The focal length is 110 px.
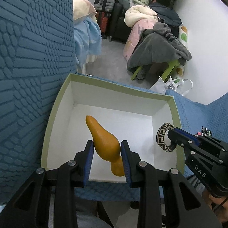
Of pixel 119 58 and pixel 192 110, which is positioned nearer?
pixel 192 110

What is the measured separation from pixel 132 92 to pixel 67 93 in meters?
0.131

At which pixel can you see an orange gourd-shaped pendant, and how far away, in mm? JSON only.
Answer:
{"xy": [105, 140], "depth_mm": 112}

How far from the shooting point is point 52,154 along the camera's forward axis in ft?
0.473

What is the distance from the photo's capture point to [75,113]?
266mm

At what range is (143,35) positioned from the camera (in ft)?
2.285

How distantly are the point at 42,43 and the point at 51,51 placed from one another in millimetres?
30

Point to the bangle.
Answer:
(161, 138)

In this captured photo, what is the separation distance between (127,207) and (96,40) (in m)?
0.997

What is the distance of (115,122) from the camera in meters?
0.282

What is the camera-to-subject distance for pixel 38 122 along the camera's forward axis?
130 millimetres

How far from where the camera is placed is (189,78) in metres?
0.739

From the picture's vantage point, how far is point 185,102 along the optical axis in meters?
0.425

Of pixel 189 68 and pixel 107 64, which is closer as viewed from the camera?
pixel 189 68

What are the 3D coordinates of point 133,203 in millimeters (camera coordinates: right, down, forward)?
(126, 517, 464)

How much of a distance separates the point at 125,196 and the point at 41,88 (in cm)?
28.1

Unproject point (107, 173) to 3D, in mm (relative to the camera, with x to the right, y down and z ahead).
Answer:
(-13, 134, 217)

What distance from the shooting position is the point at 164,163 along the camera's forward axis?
0.212 meters

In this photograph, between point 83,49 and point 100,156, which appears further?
point 83,49
